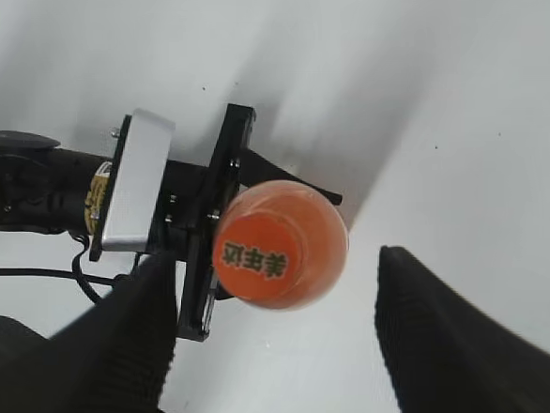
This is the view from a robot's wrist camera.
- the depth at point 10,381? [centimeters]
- 6.9 centimeters
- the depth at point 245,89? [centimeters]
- 38.4 centimeters
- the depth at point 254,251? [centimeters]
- 14.7 centimeters
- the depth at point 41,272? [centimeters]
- 35.1 centimeters
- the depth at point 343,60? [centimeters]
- 36.9 centimeters
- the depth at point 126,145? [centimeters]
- 23.1 centimeters
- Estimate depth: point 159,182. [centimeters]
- 23.3 centimeters
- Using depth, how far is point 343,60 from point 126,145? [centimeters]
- 20.9 centimeters
